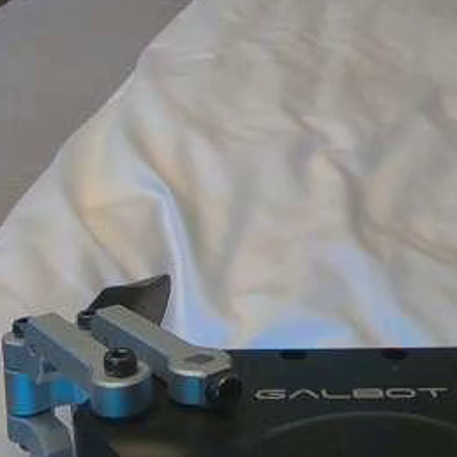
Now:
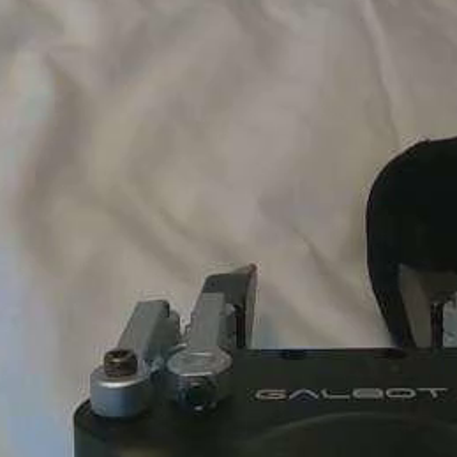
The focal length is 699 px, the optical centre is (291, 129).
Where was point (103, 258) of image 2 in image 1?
[397, 256]
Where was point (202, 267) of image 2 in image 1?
[449, 261]
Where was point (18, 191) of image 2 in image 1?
[345, 225]
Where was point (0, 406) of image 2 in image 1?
[372, 315]
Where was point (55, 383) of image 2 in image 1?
[394, 307]
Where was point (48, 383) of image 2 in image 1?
[390, 307]
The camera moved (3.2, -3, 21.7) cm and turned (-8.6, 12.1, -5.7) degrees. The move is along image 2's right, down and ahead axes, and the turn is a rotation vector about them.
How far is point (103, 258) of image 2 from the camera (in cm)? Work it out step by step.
Match in image 1: (397, 256)
Lens distortion: small
Without the rotation = (397, 256) rotated by (8.6, -12.1, 5.7) degrees = (240, 151)
Shift in x = 240 - 103 = 137 px
Pixels from centre = 240 - 291 = -51 px
Depth = (focal length × move right - pixels from centre × move ahead) / shift = (699 × 3.2 - (-51) × 21.7) / 137 = (2236.8 - (-1106.7)) / 137 = 3343.5 / 137 = 24.4 cm
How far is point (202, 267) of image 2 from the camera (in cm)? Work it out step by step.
Match in image 1: (449, 261)
Lens distortion: small
Without the rotation = (449, 261) rotated by (8.6, -12.1, 5.7) degrees = (289, 160)
Shift in y = 160 - 267 = -107 px
Pixels from centre = 160 - 129 = 31 px
Depth = (focal length × move down - pixels from centre × move ahead) / shift = (699 × (-3) - 31 × 21.7) / (-107) = (-2097 - 672.7) / (-107) = -2769.7 / (-107) = 25.9 cm
